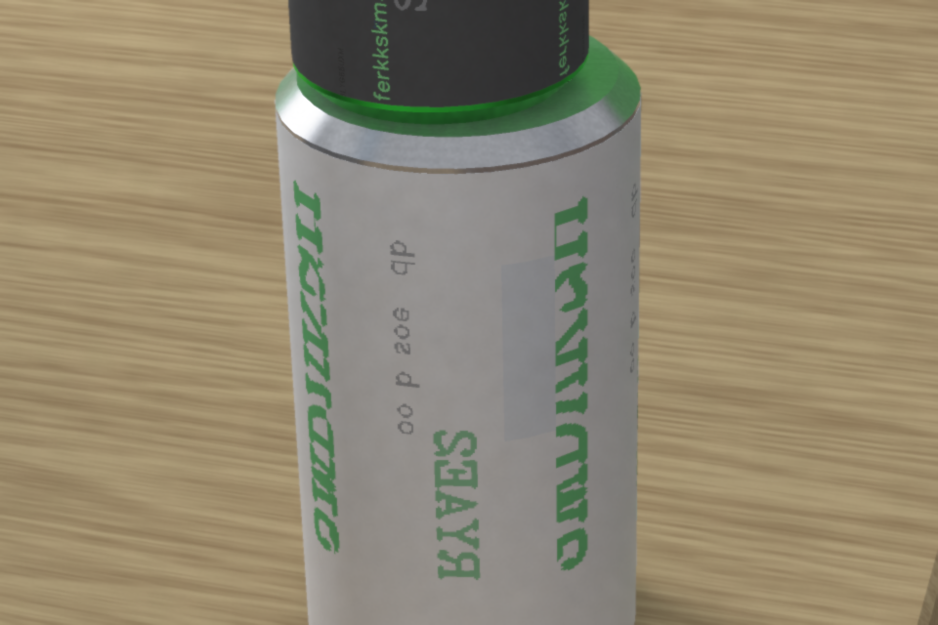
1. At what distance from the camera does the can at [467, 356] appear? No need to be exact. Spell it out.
forty-four centimetres
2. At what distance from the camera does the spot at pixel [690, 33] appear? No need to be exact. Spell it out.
seventy-nine centimetres
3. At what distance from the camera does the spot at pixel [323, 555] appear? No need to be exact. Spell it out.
forty-eight centimetres
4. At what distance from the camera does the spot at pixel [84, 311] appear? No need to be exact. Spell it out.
sixty-three centimetres
